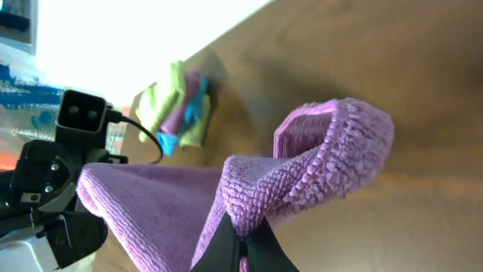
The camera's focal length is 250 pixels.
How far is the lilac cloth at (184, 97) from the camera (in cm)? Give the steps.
Physical size ≈ 14.5 cm
Edge pixels: (168, 134), (197, 71)
Size in the image = √((197 − 168)² + (134 − 71)²) = 69 px
Distance from the camera = focal length × physical size / size in the image = 250 × 14.5 / 69 = 52.5 cm
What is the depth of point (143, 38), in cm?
68.5
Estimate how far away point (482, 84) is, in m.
0.198
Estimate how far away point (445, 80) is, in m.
0.217
